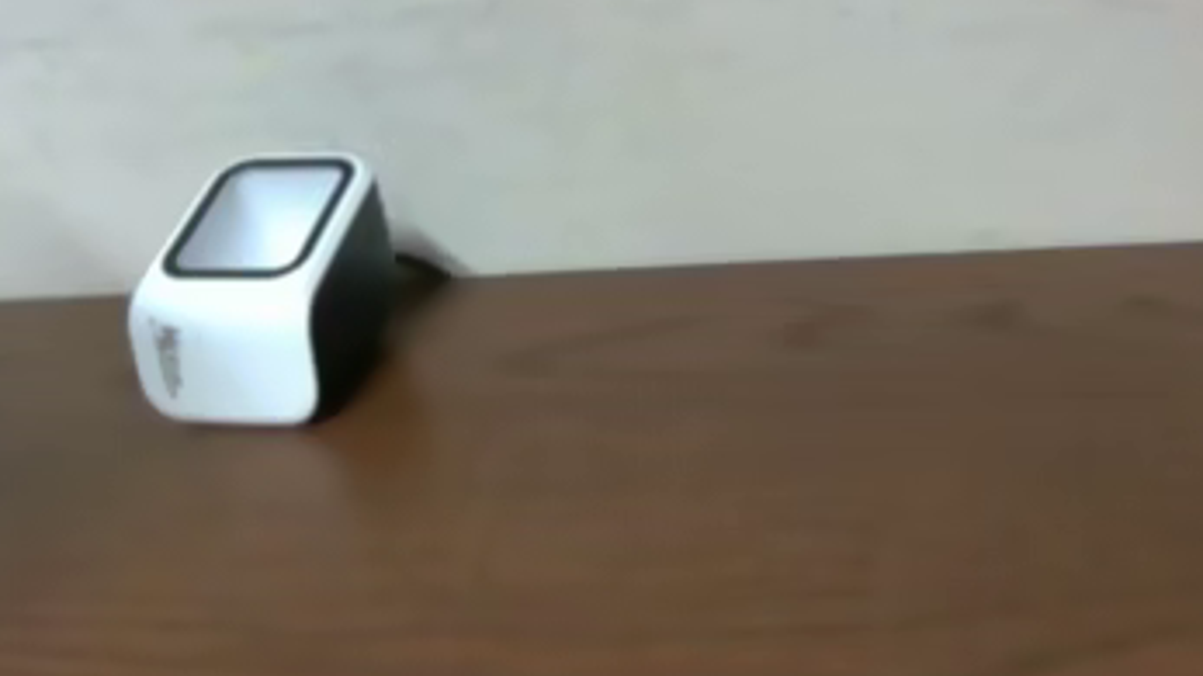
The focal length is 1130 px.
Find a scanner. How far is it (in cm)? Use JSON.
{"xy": [265, 289], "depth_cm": 45.9}
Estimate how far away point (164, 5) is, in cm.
55.8
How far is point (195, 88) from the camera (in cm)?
57.9
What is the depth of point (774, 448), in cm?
44.5
